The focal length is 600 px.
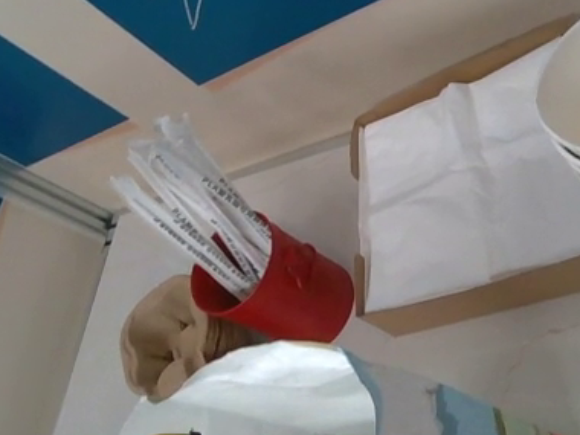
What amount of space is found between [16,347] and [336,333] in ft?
1.786

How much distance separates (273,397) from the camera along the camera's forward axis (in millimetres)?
256

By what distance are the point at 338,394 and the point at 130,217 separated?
719 mm

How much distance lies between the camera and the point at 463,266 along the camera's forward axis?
0.438m

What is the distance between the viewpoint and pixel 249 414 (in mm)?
261

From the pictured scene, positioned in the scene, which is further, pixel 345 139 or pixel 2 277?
pixel 2 277

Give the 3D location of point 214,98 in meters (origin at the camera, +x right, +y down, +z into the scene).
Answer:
(-0.081, -0.130, 0.680)

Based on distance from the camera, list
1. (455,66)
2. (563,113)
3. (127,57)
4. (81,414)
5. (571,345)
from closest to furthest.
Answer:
(563,113) → (571,345) → (455,66) → (127,57) → (81,414)

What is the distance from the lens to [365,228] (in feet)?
1.718

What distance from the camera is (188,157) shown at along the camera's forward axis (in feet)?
1.593

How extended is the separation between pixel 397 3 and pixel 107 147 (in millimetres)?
450

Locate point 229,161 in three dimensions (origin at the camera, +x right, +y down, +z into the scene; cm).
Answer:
(-7.5, -7.1, 78.8)

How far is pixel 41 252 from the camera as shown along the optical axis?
0.936 meters

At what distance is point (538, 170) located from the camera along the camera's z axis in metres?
0.435

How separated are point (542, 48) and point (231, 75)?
0.311 m

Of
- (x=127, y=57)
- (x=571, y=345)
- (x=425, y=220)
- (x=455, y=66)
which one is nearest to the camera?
(x=571, y=345)

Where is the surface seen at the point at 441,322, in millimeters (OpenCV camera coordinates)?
(123, 85, 472)

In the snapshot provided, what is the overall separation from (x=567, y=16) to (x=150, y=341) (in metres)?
0.484

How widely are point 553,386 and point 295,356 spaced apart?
10.17 inches

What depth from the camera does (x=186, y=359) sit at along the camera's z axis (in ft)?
1.765

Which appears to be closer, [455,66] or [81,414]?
[455,66]

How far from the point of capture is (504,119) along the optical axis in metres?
0.477

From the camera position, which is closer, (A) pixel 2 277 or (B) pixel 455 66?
(B) pixel 455 66
